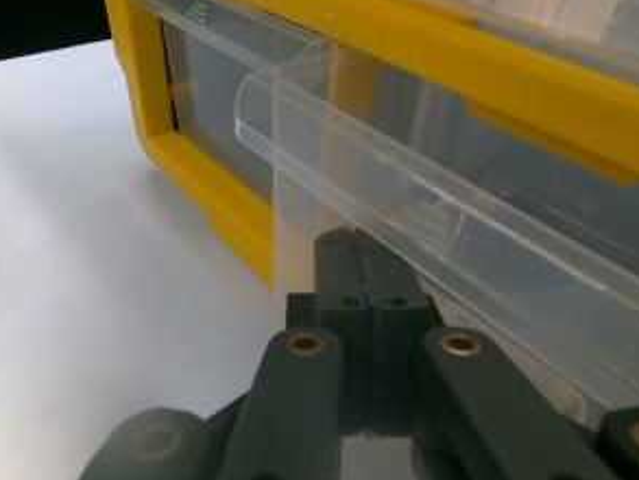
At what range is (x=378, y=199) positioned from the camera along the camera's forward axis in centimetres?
8.6

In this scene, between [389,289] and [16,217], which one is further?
[16,217]

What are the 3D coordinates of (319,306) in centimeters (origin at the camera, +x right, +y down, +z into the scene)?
(0.0, 1.1, 8.0)

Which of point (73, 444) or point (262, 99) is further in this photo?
point (73, 444)

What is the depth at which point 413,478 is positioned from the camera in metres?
0.15

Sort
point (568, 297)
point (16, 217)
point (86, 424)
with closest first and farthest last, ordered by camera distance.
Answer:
point (568, 297) → point (86, 424) → point (16, 217)

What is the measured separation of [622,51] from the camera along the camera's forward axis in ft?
0.29

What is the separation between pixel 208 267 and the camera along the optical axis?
210 mm

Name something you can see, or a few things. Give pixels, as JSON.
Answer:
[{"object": "clear drawer", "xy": [459, 212]}]

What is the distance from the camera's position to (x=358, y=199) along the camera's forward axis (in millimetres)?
90

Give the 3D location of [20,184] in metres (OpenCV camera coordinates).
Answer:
(-0.156, -0.029, 0.244)

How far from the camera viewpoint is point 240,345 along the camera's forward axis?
0.18 metres

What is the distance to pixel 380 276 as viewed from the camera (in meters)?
0.09

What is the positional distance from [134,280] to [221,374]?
0.06 m

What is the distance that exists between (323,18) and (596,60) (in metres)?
0.07

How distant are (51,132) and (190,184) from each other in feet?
0.41

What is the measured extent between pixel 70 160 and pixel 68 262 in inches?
3.37

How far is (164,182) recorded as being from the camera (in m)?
0.26
